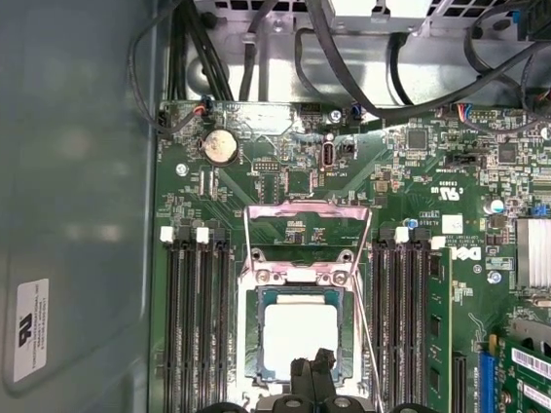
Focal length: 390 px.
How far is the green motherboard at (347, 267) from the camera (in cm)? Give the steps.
Physical size ≈ 22.8 cm
Edge pixels: (153, 266), (517, 269)
Size in the image = √((517 − 153)² + (269 − 266)²) = 364 px
Depth = focal length × physical size / size in the image = 390 × 22.8 / 364 = 24.4 cm
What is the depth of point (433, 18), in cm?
25.6
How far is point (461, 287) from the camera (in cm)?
24.1
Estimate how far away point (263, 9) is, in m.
0.244
